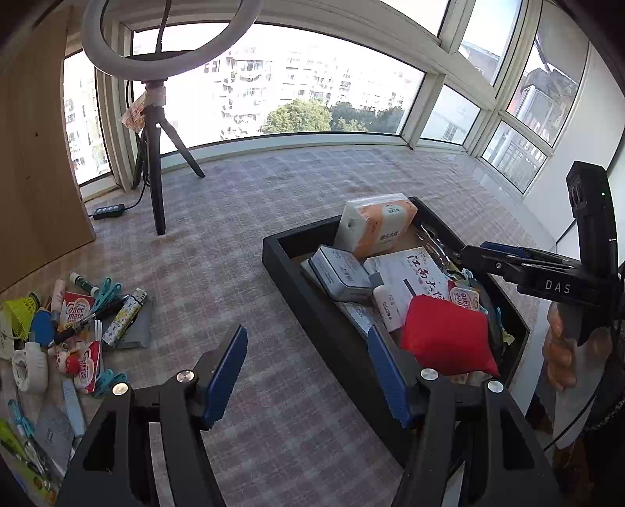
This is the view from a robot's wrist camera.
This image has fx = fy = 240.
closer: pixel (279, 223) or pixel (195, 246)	pixel (195, 246)
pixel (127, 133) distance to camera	27.1 centimetres
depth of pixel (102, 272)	23.7 centimetres
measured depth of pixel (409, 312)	24.2 centimetres
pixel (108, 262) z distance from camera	24.8 centimetres
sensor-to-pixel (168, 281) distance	25.6 centimetres
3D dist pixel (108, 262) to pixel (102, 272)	1.7 centimetres
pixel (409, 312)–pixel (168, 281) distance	28.3 centimetres
